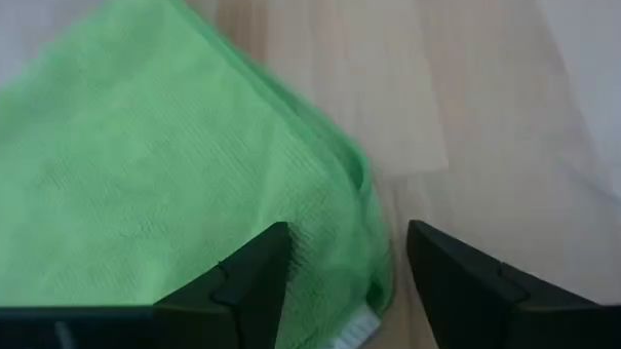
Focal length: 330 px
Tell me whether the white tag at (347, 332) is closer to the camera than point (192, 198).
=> yes
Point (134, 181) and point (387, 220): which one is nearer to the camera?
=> point (387, 220)
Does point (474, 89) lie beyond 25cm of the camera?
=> no
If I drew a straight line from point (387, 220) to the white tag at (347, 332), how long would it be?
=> about 3.9cm
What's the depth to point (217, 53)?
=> about 14.5cm
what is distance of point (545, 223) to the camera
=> about 10.5cm
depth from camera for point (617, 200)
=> about 10.2cm
